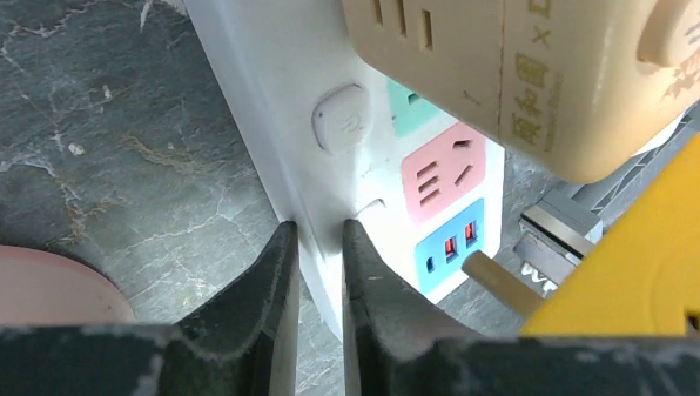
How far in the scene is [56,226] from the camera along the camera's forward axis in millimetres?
125

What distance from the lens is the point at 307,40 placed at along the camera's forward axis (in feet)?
0.339

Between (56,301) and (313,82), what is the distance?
0.250 feet

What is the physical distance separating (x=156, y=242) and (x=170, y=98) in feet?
0.150

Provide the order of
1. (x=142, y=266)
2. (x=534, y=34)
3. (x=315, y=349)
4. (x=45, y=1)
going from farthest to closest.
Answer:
(x=315, y=349) > (x=142, y=266) > (x=45, y=1) > (x=534, y=34)

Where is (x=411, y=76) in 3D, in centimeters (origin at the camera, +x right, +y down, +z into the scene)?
(1.1, -2.2, 9.2)

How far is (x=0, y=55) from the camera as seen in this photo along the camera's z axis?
0.097 metres

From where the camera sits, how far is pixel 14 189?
0.113m

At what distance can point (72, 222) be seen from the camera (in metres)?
0.127

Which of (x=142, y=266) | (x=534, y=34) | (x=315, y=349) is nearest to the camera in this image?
(x=534, y=34)

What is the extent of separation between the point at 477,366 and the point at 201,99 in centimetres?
11.2

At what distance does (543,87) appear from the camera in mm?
68

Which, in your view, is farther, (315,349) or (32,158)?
(315,349)

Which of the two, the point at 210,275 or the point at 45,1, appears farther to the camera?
the point at 210,275

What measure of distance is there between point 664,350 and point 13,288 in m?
0.119

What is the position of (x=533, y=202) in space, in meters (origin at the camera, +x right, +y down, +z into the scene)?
(0.103, 0.002, 0.290)

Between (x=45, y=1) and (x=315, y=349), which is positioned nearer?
(x=45, y=1)

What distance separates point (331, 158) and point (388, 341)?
67 mm

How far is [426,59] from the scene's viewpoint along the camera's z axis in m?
0.085

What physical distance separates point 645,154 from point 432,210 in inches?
7.50

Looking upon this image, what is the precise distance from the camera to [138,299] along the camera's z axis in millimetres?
154

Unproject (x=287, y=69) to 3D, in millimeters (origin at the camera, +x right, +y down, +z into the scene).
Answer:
(-13, -27, 105)

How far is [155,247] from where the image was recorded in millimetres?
147
